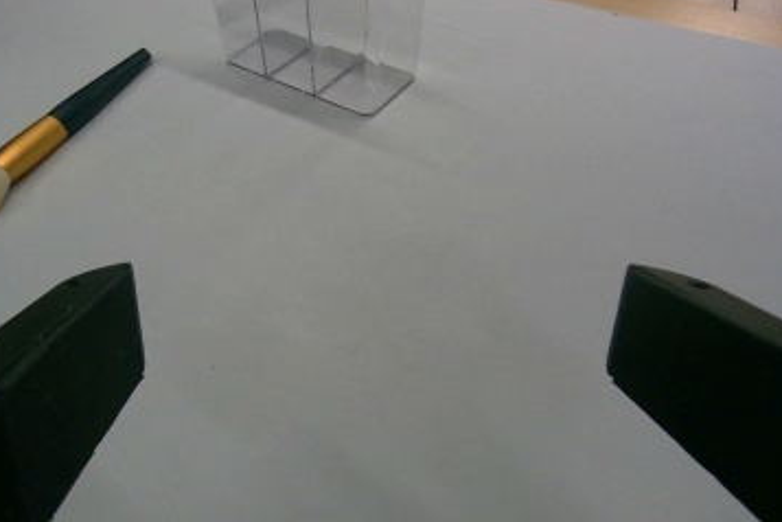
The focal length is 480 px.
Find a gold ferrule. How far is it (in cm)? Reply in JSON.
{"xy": [23, 152], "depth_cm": 26.8}
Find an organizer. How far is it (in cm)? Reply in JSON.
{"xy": [329, 44], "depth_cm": 27.0}
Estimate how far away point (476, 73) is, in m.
0.32
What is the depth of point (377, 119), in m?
0.29
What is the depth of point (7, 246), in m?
0.24
